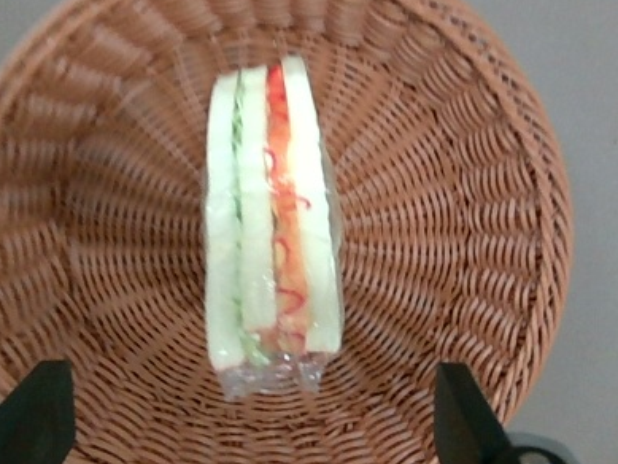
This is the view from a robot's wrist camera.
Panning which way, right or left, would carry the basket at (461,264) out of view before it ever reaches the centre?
left
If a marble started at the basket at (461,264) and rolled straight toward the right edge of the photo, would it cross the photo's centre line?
no
